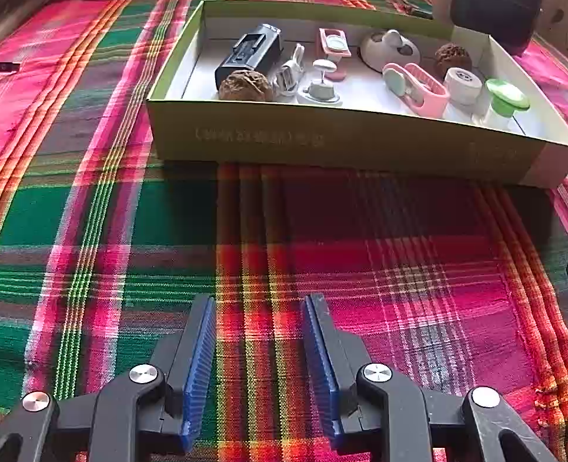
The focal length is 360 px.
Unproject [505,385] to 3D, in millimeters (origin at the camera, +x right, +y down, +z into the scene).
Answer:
(89, 62, 115)

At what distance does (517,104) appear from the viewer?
0.587 ft

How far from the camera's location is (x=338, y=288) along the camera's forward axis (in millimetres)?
138

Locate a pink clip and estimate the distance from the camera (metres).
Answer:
[420,91], 0.199 metres

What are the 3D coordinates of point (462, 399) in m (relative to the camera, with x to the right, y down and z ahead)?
(0.044, 0.041, 0.073)

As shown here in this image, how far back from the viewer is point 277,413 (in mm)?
109

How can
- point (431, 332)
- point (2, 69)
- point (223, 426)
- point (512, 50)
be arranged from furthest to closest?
1. point (512, 50)
2. point (2, 69)
3. point (431, 332)
4. point (223, 426)

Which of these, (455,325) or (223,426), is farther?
(455,325)

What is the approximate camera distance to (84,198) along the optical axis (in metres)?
0.15

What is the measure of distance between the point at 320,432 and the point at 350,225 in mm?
87

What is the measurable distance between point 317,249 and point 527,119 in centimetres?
19.3

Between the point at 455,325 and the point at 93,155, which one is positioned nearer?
the point at 455,325

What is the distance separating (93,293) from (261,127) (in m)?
0.10

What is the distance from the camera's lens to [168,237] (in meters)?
0.15

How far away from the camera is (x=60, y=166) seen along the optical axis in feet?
0.55

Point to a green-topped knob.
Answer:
(506,100)

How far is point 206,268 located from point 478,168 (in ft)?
0.48

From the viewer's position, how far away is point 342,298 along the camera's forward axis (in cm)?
13.6

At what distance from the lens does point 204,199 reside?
15.9cm
